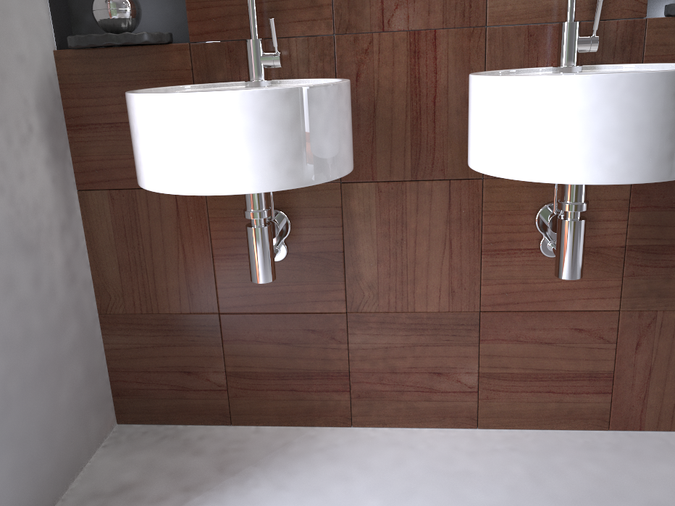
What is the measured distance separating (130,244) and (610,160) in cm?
108

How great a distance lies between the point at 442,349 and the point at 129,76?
960 mm

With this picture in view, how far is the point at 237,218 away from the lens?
4.92 feet

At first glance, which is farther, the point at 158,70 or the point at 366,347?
the point at 366,347

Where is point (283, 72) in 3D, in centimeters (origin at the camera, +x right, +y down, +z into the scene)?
(-12, -39, 139)

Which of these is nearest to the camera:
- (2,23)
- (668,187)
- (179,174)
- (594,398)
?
(179,174)

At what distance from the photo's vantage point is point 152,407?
1681 mm

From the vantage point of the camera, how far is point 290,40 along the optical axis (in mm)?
1373

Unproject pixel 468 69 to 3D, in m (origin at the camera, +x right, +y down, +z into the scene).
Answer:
(0.28, -0.39, 1.36)

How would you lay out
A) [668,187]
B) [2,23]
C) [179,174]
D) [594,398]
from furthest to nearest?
[594,398]
[668,187]
[2,23]
[179,174]

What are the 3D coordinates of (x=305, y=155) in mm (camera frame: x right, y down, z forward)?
(-53, -164, 1080)

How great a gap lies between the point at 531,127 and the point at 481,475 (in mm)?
812

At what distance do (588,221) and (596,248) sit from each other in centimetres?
7

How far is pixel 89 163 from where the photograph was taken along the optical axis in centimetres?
150

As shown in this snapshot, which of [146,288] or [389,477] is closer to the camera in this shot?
[389,477]

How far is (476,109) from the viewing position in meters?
1.13

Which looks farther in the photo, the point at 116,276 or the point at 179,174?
the point at 116,276

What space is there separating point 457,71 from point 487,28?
10 cm

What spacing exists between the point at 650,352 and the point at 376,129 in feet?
2.70

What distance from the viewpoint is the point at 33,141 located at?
135 cm

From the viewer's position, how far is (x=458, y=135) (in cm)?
140

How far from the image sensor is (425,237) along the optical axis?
58.0 inches

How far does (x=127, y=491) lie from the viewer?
1.44m
